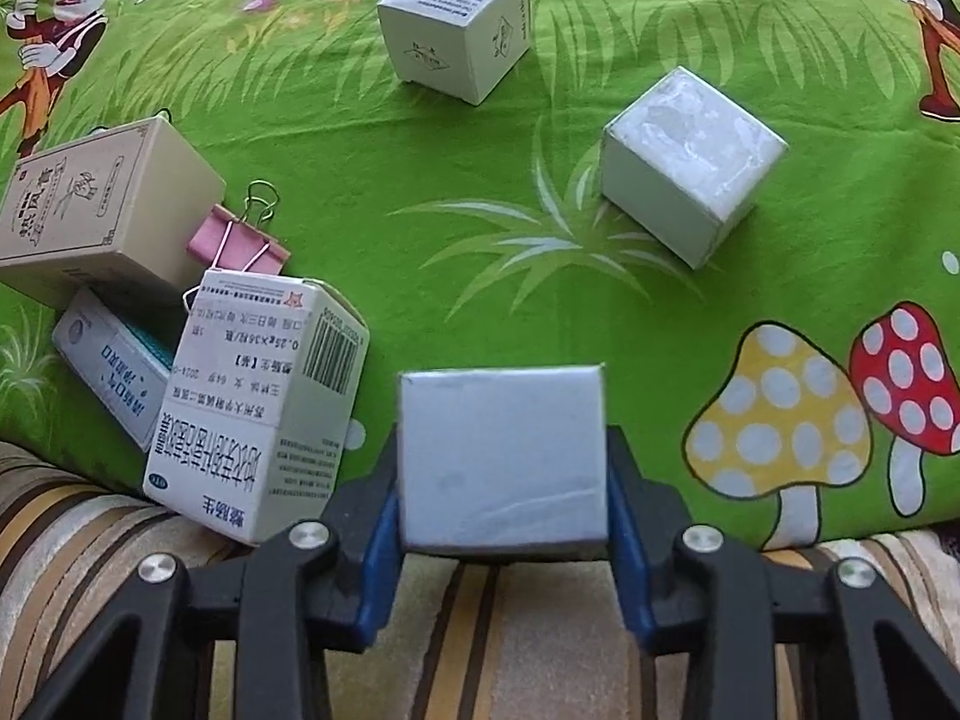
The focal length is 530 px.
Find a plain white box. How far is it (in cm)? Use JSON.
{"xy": [502, 461], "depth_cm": 9.2}
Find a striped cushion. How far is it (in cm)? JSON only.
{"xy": [502, 667], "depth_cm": 9.0}
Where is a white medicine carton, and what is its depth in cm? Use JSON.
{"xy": [262, 401], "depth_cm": 11.5}
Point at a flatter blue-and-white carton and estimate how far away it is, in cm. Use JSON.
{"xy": [111, 366], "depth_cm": 13.1}
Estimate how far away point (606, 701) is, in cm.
8.1
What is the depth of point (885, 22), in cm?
20.5
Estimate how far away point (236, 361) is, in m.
0.12
